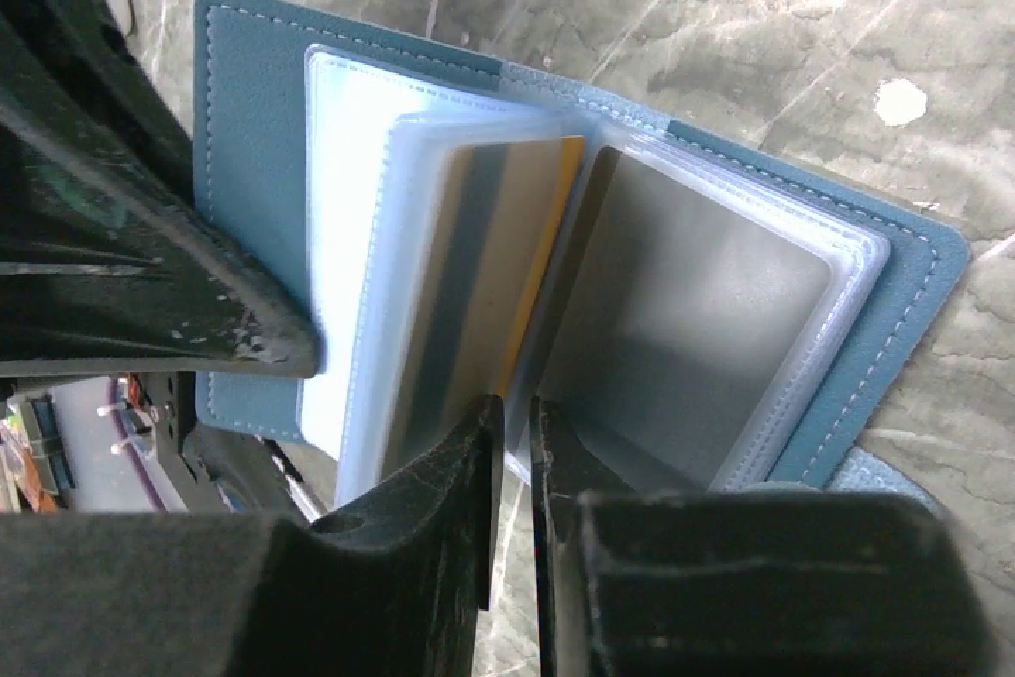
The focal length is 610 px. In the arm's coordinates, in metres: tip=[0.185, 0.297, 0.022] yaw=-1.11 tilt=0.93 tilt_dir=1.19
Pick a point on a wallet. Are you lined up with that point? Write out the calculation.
Wallet: at (527, 243)
Spot straight below the gripper: (517, 412)
Gap right in the picture ≈ 0.007 m
Gap up in the picture ≈ 0.041 m
Picture right, in the arm's axes = (cos(yaw), sin(yaw)) = (cos(-1.11), sin(-1.11)) = (0.445, -0.896)
Picture up, in the arm's axes = (-sin(yaw), cos(yaw)) = (0.896, 0.445)
Move = gap right · picture right + gap up · picture up = 0.007 · (0.445, -0.896) + 0.041 · (0.896, 0.445) = (0.040, 0.012) m
Goal = tip + move = (0.185, 0.297) + (0.040, 0.012) = (0.225, 0.309) m
Distance to move = √(0.040² + 0.012²) = 0.042 m
Lined up (within 0.02 m)? 0.042 ≥ 0.02, so no
